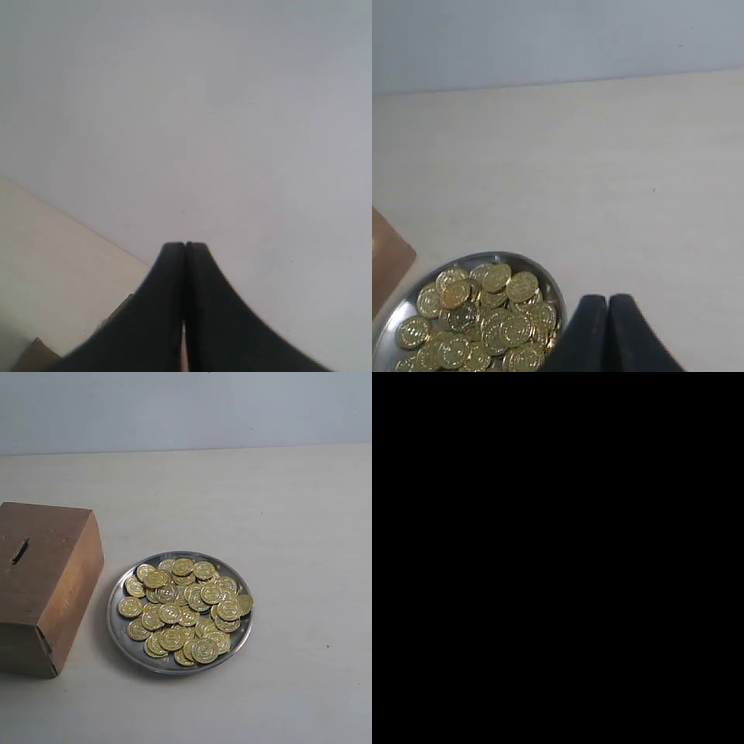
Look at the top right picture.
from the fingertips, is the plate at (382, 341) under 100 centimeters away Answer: yes
